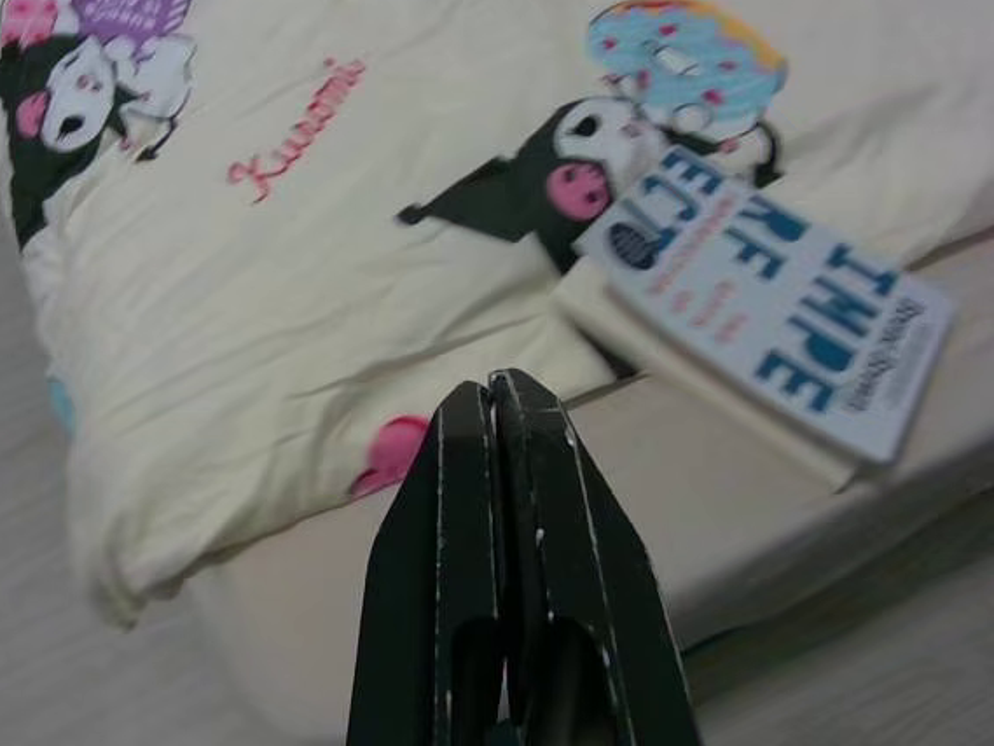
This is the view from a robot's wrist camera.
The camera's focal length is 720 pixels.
The length of the white paperback book is about 19.9 cm.
The camera sees the white paperback book at a depth of 41.4 cm.
